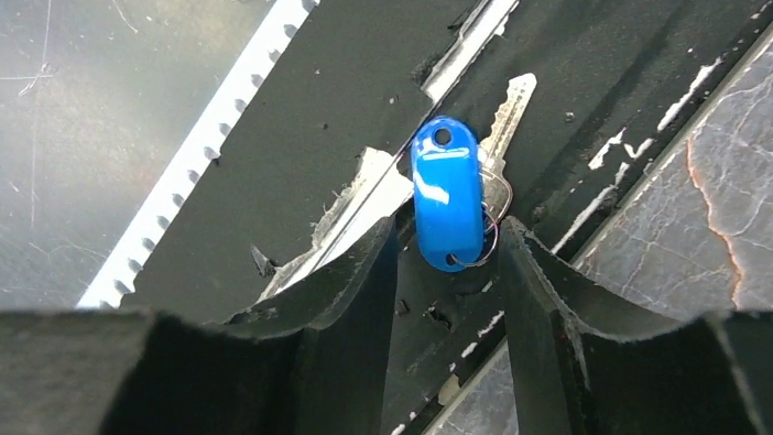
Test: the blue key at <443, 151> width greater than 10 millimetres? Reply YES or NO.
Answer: YES
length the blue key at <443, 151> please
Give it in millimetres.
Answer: About 48 millimetres
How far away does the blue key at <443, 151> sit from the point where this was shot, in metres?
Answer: About 0.14 metres
